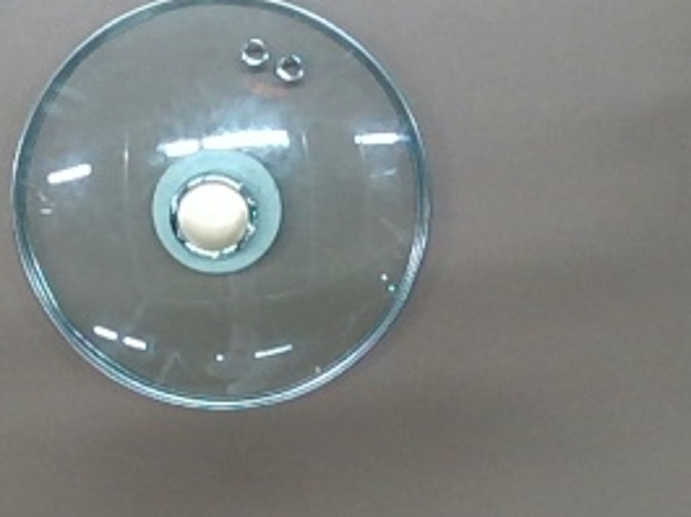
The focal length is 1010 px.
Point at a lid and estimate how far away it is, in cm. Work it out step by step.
Location: (222, 199)
Edge pixels: (14, 201), (428, 201)
Apparent size = 428 - 14 = 414 px
Actual size ≈ 23.7 cm
Depth = focal length · actual size / apparent size = 1010 · 23.7 / 414 = 57.8 cm
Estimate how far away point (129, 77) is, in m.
0.572
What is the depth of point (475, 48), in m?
0.563
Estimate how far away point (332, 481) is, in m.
0.604
